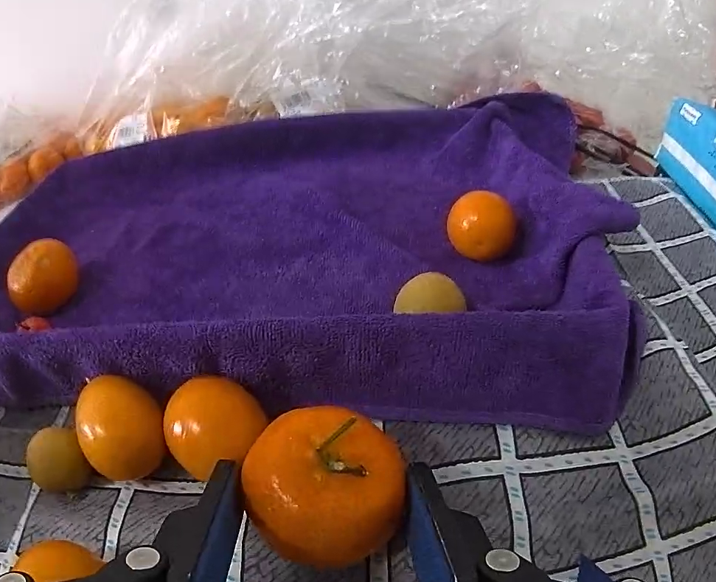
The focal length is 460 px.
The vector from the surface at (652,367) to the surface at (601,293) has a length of 0.040 m.
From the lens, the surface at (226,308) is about 0.192 m away.
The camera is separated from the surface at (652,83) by 0.324 m.
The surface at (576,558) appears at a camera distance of 0.102 m.
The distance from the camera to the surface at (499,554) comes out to 0.072 m.
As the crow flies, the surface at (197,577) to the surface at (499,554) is 0.056 m.
